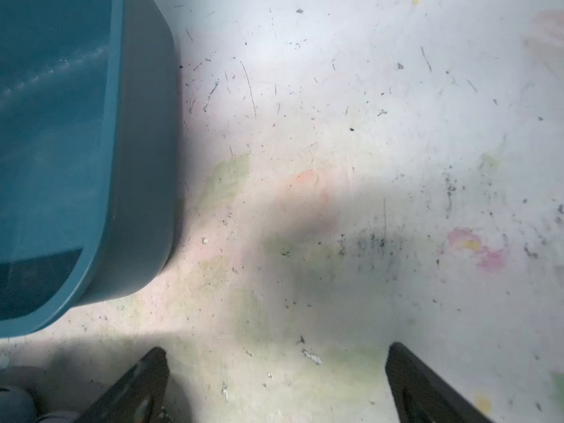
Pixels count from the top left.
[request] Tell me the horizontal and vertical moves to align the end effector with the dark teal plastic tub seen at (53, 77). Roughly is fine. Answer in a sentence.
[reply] The planar move that aligns the end effector with the dark teal plastic tub seen at (53, 77) is 23 cm left and 10 cm up.
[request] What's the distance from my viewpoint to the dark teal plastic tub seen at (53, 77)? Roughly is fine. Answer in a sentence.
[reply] The z-distance from the camera to the dark teal plastic tub seen at (53, 77) is 25 cm.
